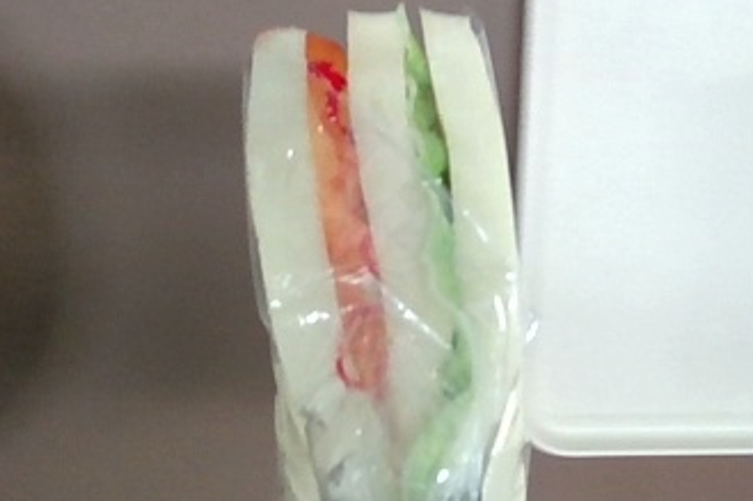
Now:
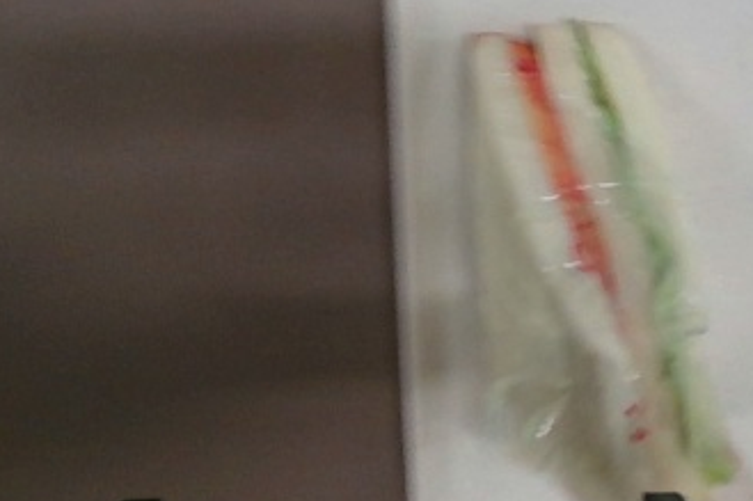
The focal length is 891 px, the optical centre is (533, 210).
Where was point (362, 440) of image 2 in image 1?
hidden
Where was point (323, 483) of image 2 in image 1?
hidden
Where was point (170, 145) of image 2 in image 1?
hidden
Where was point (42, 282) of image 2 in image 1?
hidden
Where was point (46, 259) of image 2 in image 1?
hidden
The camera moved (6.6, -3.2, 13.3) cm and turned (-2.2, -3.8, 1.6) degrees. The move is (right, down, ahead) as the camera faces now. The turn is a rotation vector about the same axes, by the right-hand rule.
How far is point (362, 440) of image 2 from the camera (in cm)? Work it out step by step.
Same point in image 1: hidden, so can't triangulate
Depth by eye: about 32.6 cm
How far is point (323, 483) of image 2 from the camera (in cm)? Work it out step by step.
Same point in image 1: hidden, so can't triangulate
Depth by eye: about 33.1 cm
